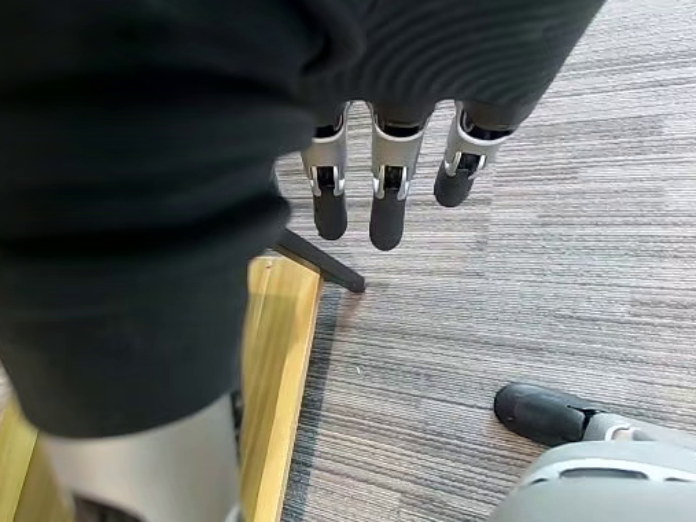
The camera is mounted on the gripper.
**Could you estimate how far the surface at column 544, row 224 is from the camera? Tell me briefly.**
Maybe 55.5 centimeters.

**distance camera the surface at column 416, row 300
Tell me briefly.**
Depth: 60.4 centimeters.

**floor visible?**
Yes.

